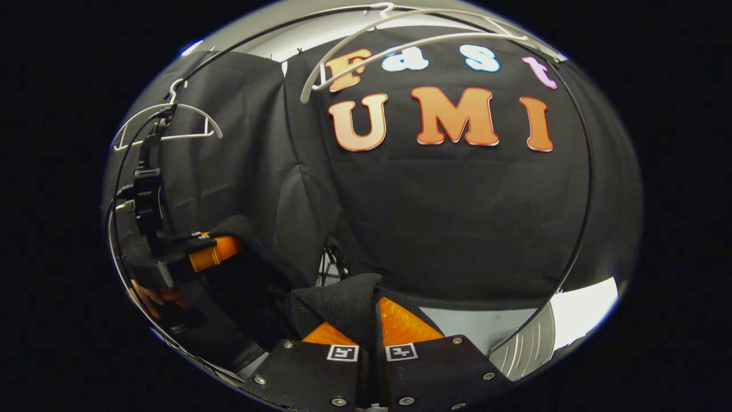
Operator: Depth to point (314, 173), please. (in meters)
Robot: Roughly 1.007 m.
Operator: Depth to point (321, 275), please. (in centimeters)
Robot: It's about 107.5 cm away.
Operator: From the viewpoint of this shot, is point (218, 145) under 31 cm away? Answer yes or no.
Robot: No
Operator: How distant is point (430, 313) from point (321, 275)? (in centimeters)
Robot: Roughly 74.3 cm.
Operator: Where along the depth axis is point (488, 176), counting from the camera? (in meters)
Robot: About 0.661 m from the camera.
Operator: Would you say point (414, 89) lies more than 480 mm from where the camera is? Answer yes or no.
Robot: Yes
